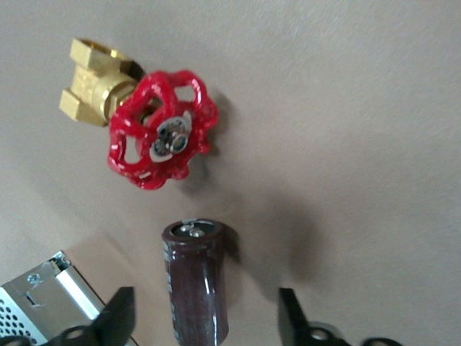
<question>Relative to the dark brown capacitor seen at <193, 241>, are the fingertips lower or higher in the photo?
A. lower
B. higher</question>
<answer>A. lower</answer>
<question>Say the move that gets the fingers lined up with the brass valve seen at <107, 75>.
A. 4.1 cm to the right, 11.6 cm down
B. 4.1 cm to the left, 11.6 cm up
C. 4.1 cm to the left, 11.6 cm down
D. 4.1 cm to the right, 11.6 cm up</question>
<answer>B. 4.1 cm to the left, 11.6 cm up</answer>
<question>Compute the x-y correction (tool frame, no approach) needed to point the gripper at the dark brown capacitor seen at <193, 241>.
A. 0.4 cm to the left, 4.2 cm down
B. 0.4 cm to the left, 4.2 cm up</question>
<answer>B. 0.4 cm to the left, 4.2 cm up</answer>
